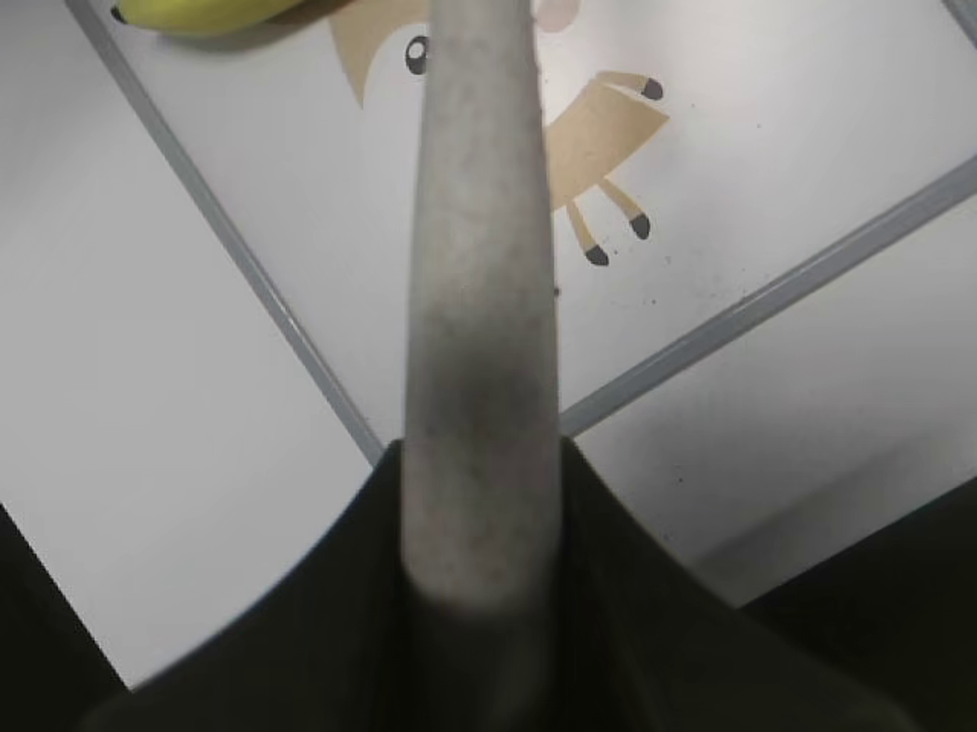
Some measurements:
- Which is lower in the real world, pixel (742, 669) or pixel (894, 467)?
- Pixel (894, 467).
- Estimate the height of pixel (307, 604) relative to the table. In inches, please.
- 6.7 inches.
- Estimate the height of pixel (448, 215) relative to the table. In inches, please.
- 5.7 inches.
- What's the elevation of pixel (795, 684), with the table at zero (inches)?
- 6.7 inches.
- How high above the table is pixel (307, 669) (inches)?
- 7.1 inches.
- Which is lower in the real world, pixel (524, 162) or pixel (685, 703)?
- Pixel (524, 162).
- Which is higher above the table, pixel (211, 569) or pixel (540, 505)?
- Pixel (540, 505).
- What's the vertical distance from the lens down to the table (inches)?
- 9.1 inches.
